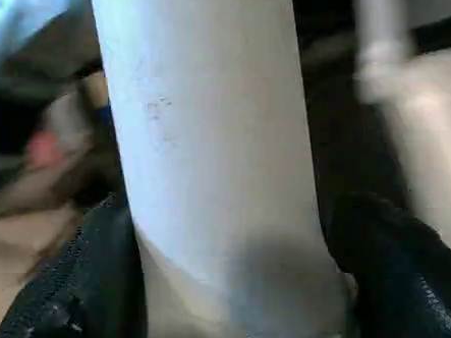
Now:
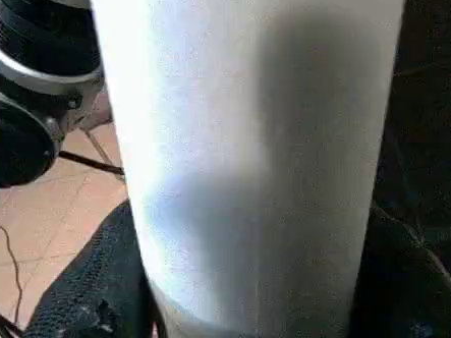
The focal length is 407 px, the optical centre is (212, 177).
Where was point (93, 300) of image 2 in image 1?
[64, 298]
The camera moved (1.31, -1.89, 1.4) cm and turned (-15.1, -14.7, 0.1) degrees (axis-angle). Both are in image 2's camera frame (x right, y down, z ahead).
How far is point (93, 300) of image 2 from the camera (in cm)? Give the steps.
In image 1: (64, 298)
Lens distortion: small
With the camera's turn undone = (64, 298) rotated by (15.1, 14.7, -0.1) degrees = (178, 184)
Parallax in y = 184 - 300 = -116 px
Pixels from centre = 184 - 177 = 7 px
Depth = (focal length * move down - pixels from centre * move ahead) / parallax = (407 * (-1.89) - 7 * 1.4) / (-116) = (-769.23 - 9.8) / (-116) = -779.03 / (-116) = 6.7 cm
